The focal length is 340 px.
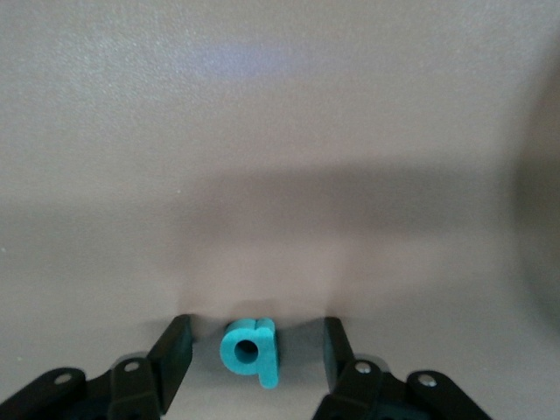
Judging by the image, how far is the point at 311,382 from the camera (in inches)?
6.21

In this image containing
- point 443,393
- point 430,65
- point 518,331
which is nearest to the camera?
point 443,393

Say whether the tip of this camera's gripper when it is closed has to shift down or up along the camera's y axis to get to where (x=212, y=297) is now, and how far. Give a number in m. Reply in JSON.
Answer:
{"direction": "up", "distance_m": 0.022}

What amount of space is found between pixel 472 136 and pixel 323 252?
0.075 meters

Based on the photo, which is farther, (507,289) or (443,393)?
(507,289)

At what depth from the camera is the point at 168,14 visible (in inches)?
4.87

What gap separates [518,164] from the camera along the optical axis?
13.3 centimetres

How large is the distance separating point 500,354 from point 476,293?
0.034 meters

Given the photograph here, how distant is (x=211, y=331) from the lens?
0.153m

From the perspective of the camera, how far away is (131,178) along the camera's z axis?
13.8cm

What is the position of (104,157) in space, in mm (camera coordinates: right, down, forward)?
(-72, -22, 136)

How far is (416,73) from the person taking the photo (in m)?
0.126

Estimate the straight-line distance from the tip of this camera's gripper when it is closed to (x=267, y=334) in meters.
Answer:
0.021

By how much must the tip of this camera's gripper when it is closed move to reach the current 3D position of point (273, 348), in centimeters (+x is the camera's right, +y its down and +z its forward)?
(0.7, -0.1, -1.8)

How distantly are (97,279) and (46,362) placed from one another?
52 millimetres

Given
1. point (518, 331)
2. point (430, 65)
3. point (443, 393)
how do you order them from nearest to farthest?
point (443, 393) → point (430, 65) → point (518, 331)

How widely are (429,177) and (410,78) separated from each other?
3.9 cm

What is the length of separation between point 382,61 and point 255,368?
0.450 feet

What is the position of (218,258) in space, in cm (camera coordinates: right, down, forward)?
(-2.7, 2.0, 14.5)

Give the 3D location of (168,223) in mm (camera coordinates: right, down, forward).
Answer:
(-48, 5, 142)

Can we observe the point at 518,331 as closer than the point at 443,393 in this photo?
No

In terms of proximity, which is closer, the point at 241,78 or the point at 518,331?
the point at 241,78

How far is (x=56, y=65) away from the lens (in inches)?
5.05

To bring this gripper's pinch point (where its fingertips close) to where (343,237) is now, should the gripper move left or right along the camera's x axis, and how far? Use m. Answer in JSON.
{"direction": "right", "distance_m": 0.036}

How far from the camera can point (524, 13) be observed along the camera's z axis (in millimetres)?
121

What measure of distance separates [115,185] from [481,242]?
0.505 feet

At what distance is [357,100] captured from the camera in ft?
0.424
